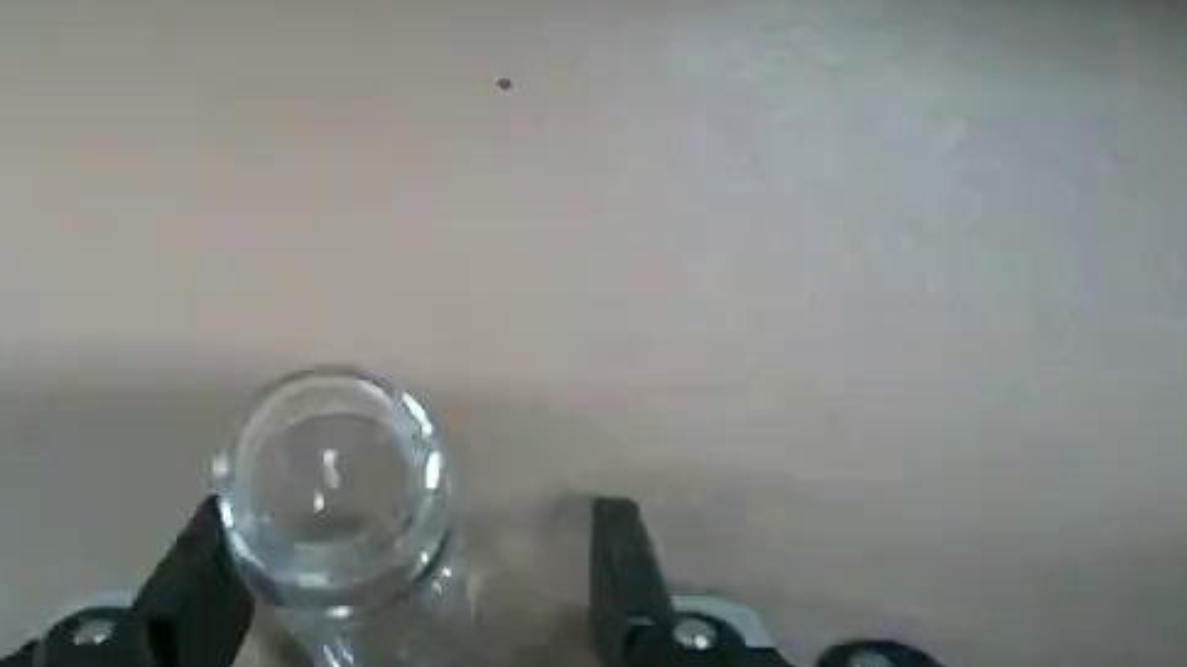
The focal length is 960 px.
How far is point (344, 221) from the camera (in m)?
0.202
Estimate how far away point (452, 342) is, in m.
0.186
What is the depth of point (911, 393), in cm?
17.7
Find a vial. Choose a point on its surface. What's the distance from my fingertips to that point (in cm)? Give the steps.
Where the fingertips would meet: at (424, 535), depth ≈ 15.6 cm
Vial: at (332, 481), depth ≈ 11.7 cm
Ahead = object depth - fingertip depth = 11.7 - 15.6 = -3.9 cm
Right of the fingertips ≈ -0.9 cm
Down from the fingertips ≈ -1.9 cm
Distance = √(ahead² + right² + down²) = √((-3.9)² + (-0.9)² + (-1.9)²) = 4.4 cm
